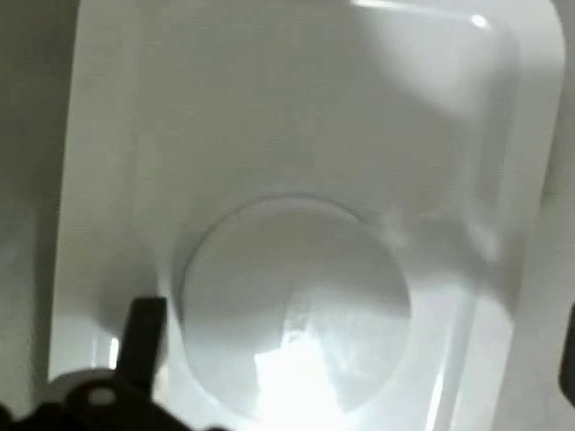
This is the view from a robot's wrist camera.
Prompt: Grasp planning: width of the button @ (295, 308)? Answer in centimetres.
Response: 6 centimeters wide.

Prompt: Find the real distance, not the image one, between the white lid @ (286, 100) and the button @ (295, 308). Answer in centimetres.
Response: Somewhere around 5 centimeters.

